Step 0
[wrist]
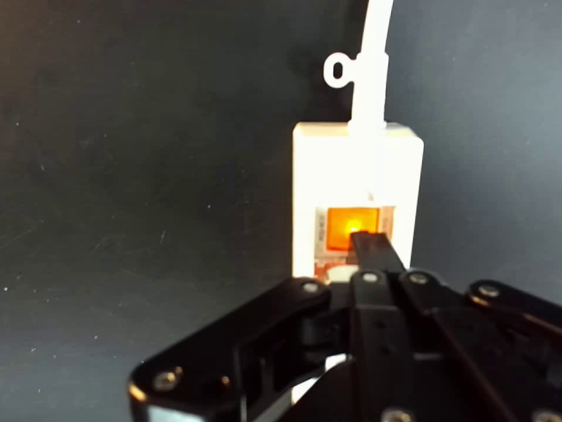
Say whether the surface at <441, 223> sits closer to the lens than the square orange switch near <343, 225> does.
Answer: no
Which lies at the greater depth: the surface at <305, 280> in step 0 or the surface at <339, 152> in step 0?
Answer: the surface at <339, 152> in step 0
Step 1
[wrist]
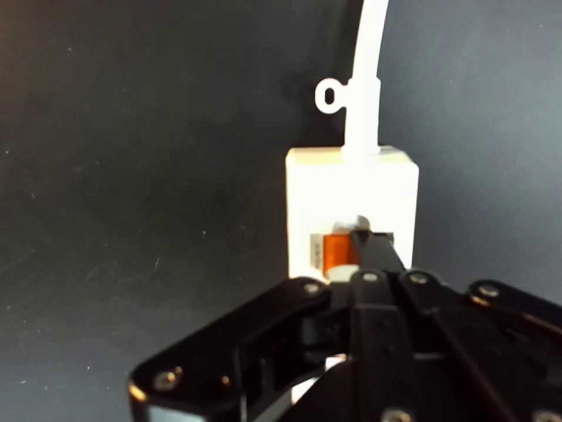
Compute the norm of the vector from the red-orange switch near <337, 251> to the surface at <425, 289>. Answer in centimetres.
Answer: 4.8 cm
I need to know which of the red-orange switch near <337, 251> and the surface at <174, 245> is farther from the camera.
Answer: the surface at <174, 245>
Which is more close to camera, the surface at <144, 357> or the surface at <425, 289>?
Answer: the surface at <425, 289>
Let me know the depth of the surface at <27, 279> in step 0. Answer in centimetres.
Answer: 23.2 cm
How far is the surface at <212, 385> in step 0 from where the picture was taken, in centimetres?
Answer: 8.7 cm
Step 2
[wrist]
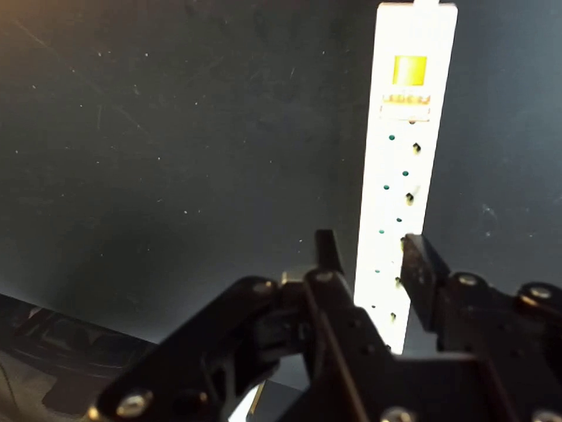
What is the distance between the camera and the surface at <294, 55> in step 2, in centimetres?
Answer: 33.8 cm
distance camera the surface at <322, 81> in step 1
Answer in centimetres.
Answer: 17.7 cm
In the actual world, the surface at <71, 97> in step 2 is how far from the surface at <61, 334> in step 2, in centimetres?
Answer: 35.9 cm
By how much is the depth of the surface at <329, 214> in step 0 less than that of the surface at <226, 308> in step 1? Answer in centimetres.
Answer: 5.1 cm
